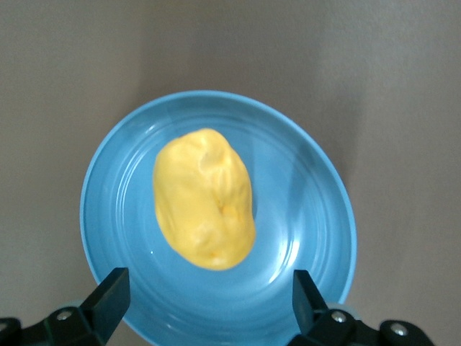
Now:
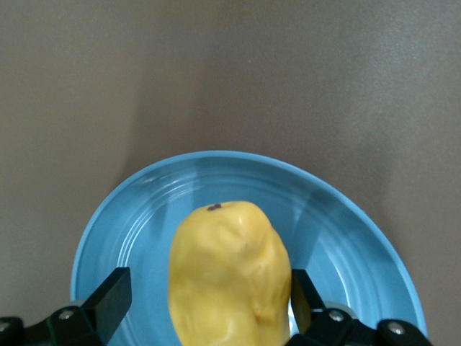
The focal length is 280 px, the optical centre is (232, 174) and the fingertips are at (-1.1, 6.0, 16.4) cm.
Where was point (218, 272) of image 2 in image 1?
[187, 176]
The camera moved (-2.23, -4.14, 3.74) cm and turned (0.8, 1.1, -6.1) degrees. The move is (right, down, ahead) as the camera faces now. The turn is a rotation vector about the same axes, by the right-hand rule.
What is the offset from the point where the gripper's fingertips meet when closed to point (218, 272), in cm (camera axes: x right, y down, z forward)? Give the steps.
Match in image 1: (187, 176)
Lens distortion: small
Without the rotation = (187, 176) rotated by (-0.8, -1.1, 6.1) degrees = (181, 175)
Shift in y = 175 − 272 = -97 px
Pixels from centre = 175 − 174 = 1 px
Depth = (focal length × move down − pixels from centre × move ahead) ÷ shift = (280 × (-4.14) − 1 × 3.74) ÷ (-97) = (-1159.2 − 3.74) ÷ (-97) = -1162.94 ÷ (-97) = 12.0 cm
Right of the camera = (x − centre x) × depth ÷ focal length = (218 − 232) × 12.0 ÷ 280 = -0.6 cm
Down from the camera = (y − centre y) × depth ÷ focal length = (272 − 174) × 12.0 ÷ 280 = 4.2 cm
From the fingertips = (right, down, depth) − fingertips = (-0.6, 4.2, 12.0) − (-1.1, 6.0, 16.4) = (0.5, -1.8, -4.4) cm
Between the fingers? no
